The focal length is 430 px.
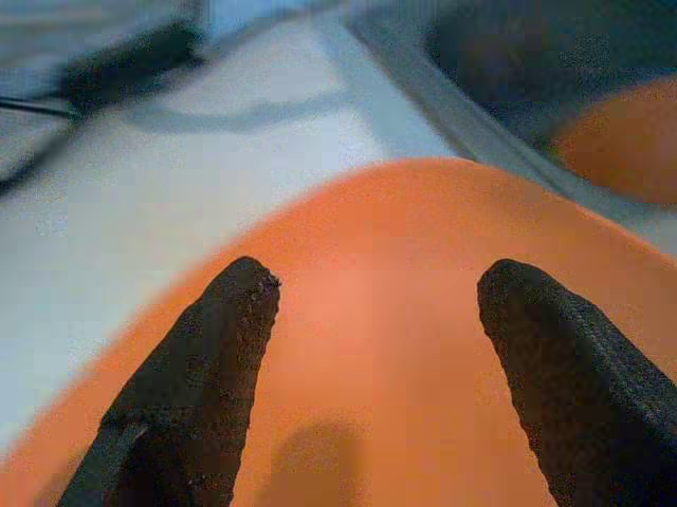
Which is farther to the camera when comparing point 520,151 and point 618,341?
point 520,151

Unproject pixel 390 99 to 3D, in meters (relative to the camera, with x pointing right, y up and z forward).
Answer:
(0.037, 0.111, 0.298)

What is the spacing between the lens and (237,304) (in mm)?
81

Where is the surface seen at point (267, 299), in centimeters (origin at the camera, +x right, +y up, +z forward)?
(-1.6, -0.9, 9.6)

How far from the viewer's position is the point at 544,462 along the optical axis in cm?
7.5

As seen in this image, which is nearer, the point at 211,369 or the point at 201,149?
the point at 211,369

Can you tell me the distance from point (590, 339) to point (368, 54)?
34.3 centimetres

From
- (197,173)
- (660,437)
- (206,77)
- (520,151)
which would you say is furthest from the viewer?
(206,77)

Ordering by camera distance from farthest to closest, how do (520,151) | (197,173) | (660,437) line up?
(197,173)
(520,151)
(660,437)

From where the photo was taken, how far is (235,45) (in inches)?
16.87

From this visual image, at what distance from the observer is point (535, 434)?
7.9 cm

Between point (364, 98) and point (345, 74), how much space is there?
0.156 ft

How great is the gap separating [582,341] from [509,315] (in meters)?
0.023

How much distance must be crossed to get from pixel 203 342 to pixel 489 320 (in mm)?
65

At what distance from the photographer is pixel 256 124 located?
316mm

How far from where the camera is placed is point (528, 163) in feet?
0.713

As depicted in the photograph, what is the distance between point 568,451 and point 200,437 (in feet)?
0.189

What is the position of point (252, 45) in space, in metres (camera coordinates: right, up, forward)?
(-0.083, 0.209, 0.420)

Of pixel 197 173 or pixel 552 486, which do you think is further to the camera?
pixel 197 173

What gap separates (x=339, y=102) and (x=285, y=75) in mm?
80

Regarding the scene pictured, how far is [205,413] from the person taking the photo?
0.063m

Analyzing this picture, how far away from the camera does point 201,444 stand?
62 mm

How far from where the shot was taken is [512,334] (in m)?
0.089
